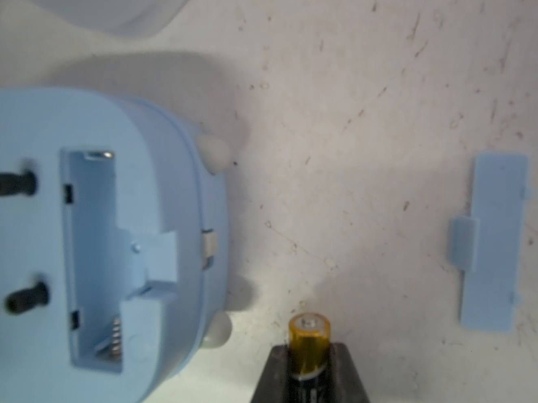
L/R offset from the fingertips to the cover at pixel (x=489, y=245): 6.2 cm right.
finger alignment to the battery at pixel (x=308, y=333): 0.0 cm right, then 1.6 cm up.
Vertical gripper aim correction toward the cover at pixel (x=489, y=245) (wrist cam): Up.
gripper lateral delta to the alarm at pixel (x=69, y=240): 6.7 cm left.
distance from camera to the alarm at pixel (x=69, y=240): 7.6 cm.
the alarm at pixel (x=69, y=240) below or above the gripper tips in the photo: Above.
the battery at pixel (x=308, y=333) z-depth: 8.6 cm.
